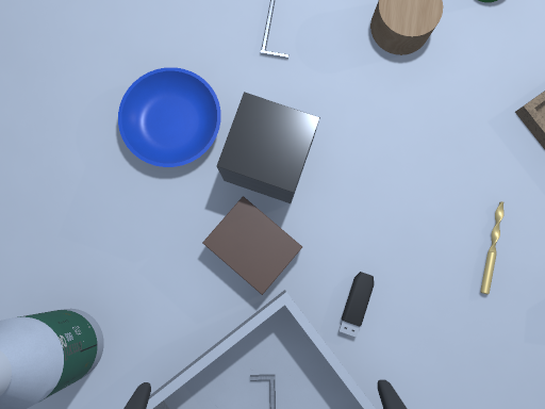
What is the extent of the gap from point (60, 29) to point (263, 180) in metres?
0.234

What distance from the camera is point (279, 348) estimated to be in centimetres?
39.6

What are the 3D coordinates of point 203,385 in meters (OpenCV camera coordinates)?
(-0.053, 0.140, 0.392)

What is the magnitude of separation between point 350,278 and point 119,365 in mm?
195

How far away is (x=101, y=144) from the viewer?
16.56 inches

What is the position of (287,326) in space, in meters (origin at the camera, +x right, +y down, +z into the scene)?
(0.012, 0.096, 0.398)

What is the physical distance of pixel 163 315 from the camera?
40.2cm

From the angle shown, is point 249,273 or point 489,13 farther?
point 489,13

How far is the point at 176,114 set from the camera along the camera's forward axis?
420 mm

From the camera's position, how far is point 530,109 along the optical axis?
0.409 meters

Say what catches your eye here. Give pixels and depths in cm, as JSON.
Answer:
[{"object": "bowl", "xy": [169, 117], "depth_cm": 42.0}, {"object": "hex key", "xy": [271, 387], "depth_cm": 38.8}, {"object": "cube", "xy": [267, 147], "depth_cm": 36.0}, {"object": "bottle", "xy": [46, 355], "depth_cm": 30.6}, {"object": "block", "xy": [252, 245], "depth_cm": 38.4}, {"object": "plug", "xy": [357, 304], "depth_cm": 39.3}]

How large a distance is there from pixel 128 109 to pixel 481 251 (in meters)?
0.309

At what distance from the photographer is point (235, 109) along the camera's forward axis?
0.425m

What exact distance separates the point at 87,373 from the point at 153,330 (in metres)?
0.057

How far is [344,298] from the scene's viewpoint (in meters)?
0.404

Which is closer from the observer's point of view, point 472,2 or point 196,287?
point 196,287

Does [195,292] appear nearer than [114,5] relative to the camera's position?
Yes

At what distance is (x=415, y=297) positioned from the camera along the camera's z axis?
0.404m
